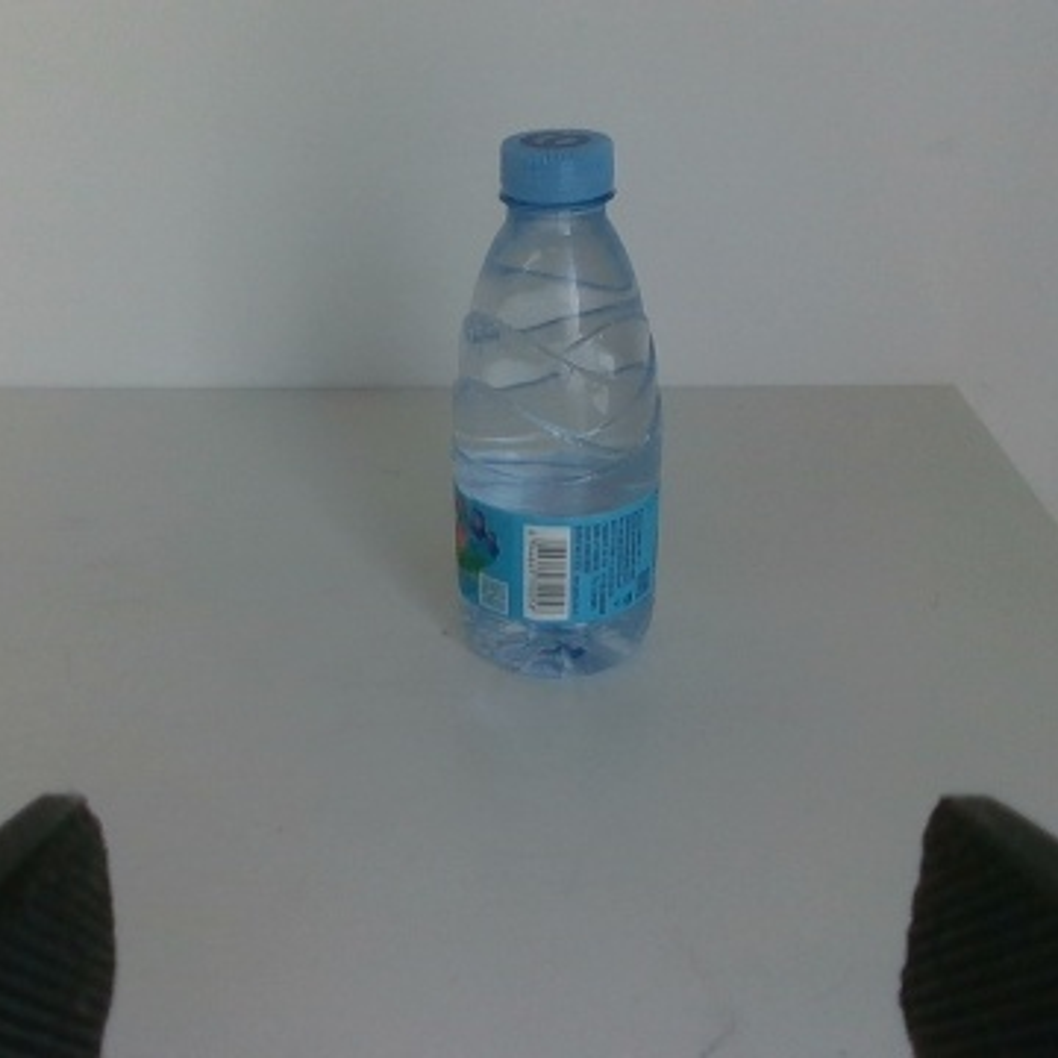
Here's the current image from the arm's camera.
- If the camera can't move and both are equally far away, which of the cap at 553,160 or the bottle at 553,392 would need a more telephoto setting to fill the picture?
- The cap.
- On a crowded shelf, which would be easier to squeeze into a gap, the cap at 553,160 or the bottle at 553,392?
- The cap.
